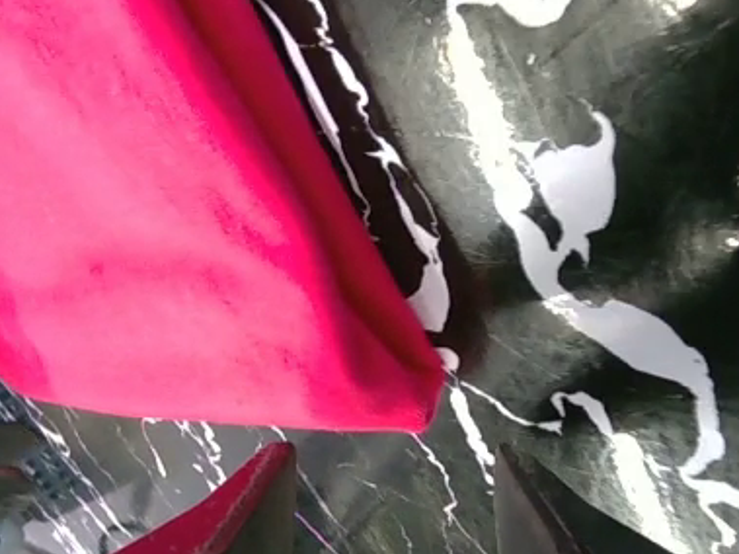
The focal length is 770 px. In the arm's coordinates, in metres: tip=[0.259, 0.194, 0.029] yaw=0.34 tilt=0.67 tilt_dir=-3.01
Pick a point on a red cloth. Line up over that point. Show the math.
Red cloth: at (36, 71)
Going straight down, the gripper lands at: (452, 403)
Offset right in the image ~ -0.083 m
Offset up in the image ~ 0.059 m
Image right, in the arm's axes = (cos(yaw), sin(yaw)) = (cos(0.34), sin(0.34)) = (0.943, 0.333)
Image up, in the arm's axes = (-sin(yaw), cos(yaw)) = (-0.333, 0.943)
Move = offset right * image right + offset up * image up = -0.083 * (0.943, 0.333) + 0.059 * (-0.333, 0.943) = (-0.098, 0.028) m
Target = tip + move = (0.259, 0.194) + (-0.098, 0.028) = (0.161, 0.222) m
Length of the move = sqrt((-0.098)**2 + 0.028**2) = 0.102 m
Lined up before moving (within 0.02 m)? 0.102 >= 0.02, so no
